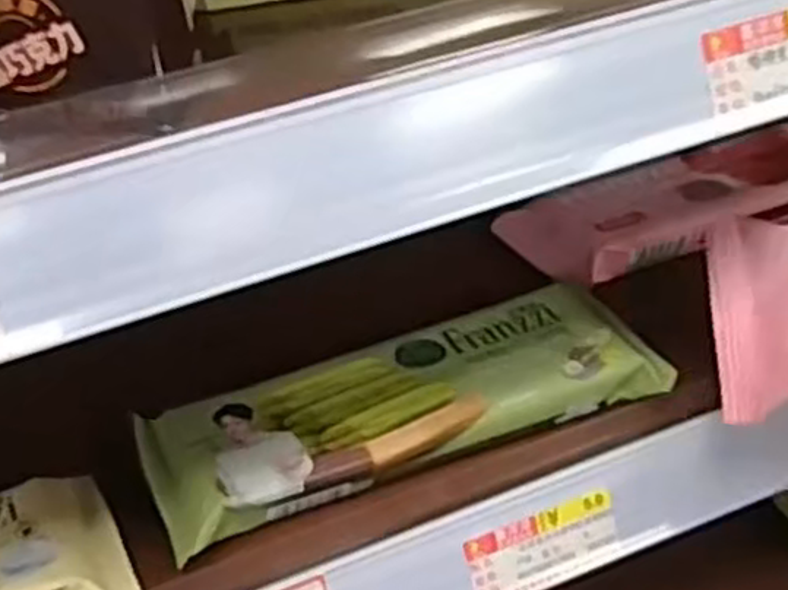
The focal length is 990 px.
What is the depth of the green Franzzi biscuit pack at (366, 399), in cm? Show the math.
Opposite edges: (153, 502), (629, 329)
Real span ≈ 20.3 cm
Span in pixels = √((629 - 153)² + (502 - 329)²) = 506 px
Depth = focal length · real span / span in pixels = 990 · 20.3 / 506 = 39.7 cm
